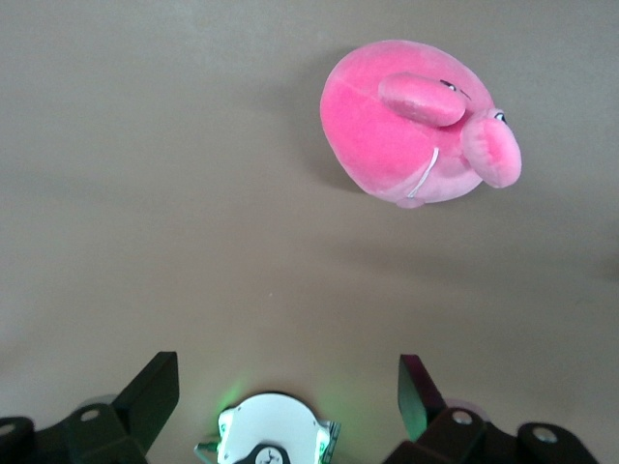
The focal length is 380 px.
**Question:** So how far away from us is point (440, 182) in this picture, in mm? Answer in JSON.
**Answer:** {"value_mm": 336}

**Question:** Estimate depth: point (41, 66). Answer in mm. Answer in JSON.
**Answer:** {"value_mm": 447}

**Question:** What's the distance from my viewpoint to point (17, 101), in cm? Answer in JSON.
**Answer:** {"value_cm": 46.3}

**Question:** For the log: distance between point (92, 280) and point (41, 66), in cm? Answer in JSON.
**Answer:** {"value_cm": 28.8}

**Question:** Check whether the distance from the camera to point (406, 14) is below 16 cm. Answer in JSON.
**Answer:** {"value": false}

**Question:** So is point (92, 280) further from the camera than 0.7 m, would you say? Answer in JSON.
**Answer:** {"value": false}

